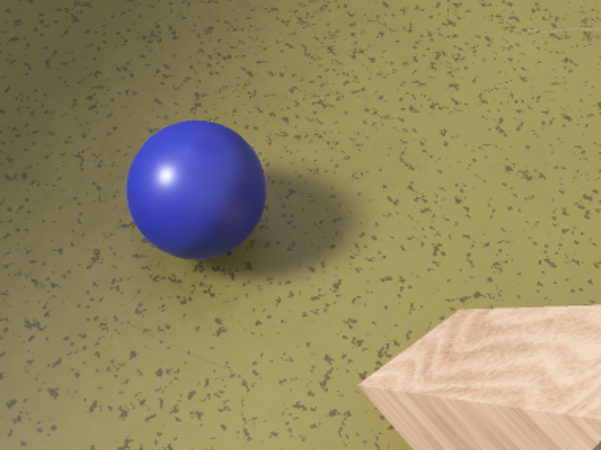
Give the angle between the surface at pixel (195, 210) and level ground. 52 deg
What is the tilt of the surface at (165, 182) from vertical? 53 deg
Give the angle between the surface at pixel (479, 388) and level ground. 57 deg
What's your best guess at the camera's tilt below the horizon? 56 deg
